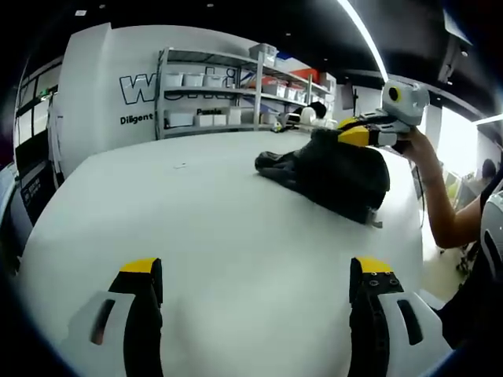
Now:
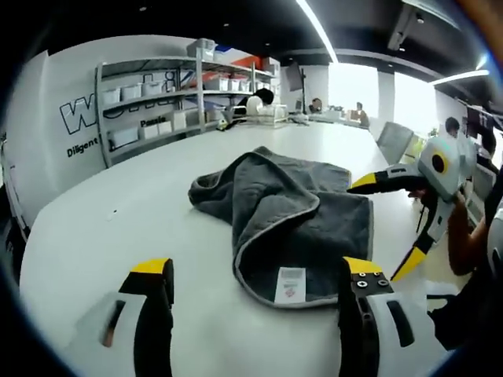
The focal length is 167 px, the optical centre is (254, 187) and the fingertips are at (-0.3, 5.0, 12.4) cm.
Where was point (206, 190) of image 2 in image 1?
[271, 160]
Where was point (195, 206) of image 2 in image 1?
[258, 171]
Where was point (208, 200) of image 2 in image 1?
[271, 167]
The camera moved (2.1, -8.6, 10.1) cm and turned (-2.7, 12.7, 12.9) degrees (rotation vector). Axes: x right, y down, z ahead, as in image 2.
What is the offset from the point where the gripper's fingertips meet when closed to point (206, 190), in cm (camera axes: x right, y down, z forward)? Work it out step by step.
Match in image 1: (271, 160)
Lens distortion: small
With the camera's turn undone = (271, 160) rotated by (2.7, -12.7, -12.9) degrees = (227, 153)
Disparity in y = 153 - 190 = -37 px
Pixels from centre = 153 - 187 = -34 px
Depth = (focal length · move down - pixels from centre · move ahead) / disparity = (167 · (-8.6) - (-34) · 10.1) / (-37) = (-1436.2 - (-343.4)) / (-37) = -1092.8 / (-37) = 29.5 cm
Right of the camera ≈ -8.8 cm
Down from the camera ≈ 0.5 cm
From the fingertips = (right, down, depth) - fingertips = (-8.8, 0.5, 29.5) - (-0.3, 5.0, 12.4) = (-8.5, -4.5, 17.1) cm
Between the fingers? no
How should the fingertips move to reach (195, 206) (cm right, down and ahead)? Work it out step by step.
Match in image 1: (258, 171)
Lens distortion: small
With the camera's turn undone = (258, 171) rotated by (2.7, -12.7, -12.9) degrees = (216, 166)
Disparity in y = 166 - 206 = -40 px
Pixels from centre = 166 - 187 = -21 px
Depth = (focal length · move down - pixels from centre · move ahead) / disparity = (167 · (-8.6) - (-21) · 10.1) / (-40) = (-1436.2 - (-212.1)) / (-40) = -1224.1 / (-40) = 30.6 cm
Right of the camera ≈ -11.4 cm
Down from the camera ≈ 3.6 cm
From the fingertips = (right, down, depth) - fingertips = (-11.4, 3.6, 30.6) - (-0.3, 5.0, 12.4) = (-11.1, -1.4, 18.2) cm
Between the fingers? no
